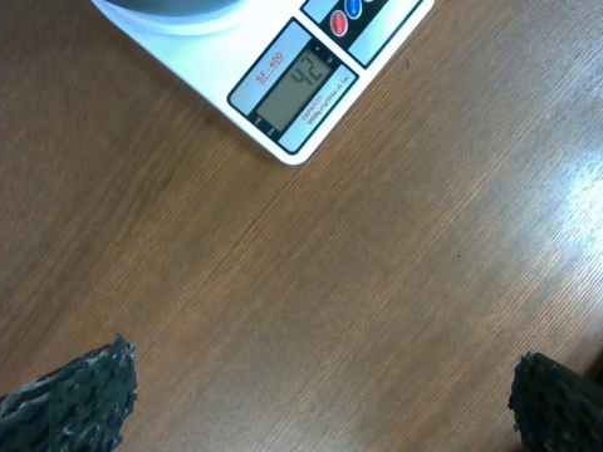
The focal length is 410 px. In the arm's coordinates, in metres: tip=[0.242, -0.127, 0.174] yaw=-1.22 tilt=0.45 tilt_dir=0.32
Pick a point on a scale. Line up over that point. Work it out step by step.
Scale: pixel (282, 58)
Going straight down, the gripper lands at: (325, 273)
Offset right in the image ≈ -0.029 m
Offset up in the image ≈ 0.138 m
Image right, in the arm's axes = (cos(yaw), sin(yaw)) = (cos(-1.22), sin(-1.22)) = (0.344, -0.939)
Image up, in the arm's axes = (-sin(yaw), cos(yaw)) = (0.939, 0.344)
Move = offset right × image right + offset up × image up = -0.029 × (0.344, -0.939) + 0.138 × (0.939, 0.344) = (0.120, 0.075) m
Goal = tip + move = (0.242, -0.127) + (0.120, 0.075) = (0.362, -0.052) m
Length of the move = √(0.120² + 0.075²) = 0.142 m
Lined up already (within 0.02 m)? 0.142 ≥ 0.02, so no
